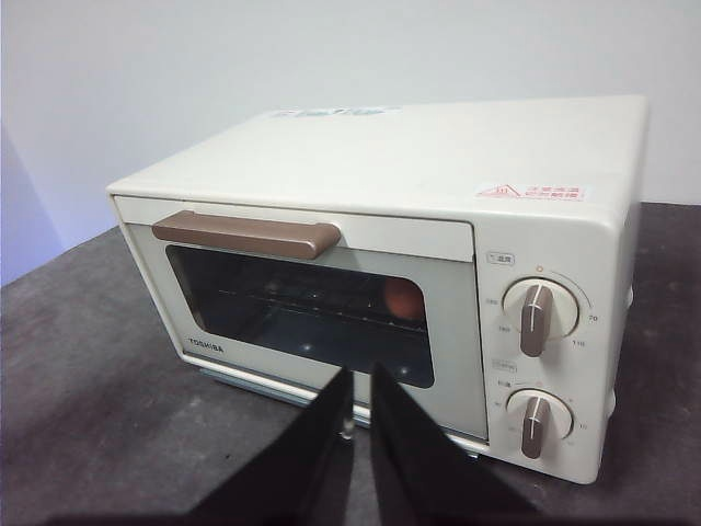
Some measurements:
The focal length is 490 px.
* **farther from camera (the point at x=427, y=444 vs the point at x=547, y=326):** the point at x=547, y=326
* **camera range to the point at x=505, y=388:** 28.9 cm
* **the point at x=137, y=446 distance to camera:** 42.3 cm
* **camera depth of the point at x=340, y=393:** 10.3 cm
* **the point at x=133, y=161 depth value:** 108.5 cm
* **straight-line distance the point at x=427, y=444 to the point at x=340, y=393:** 2.6 cm
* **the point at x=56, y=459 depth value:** 42.5 cm
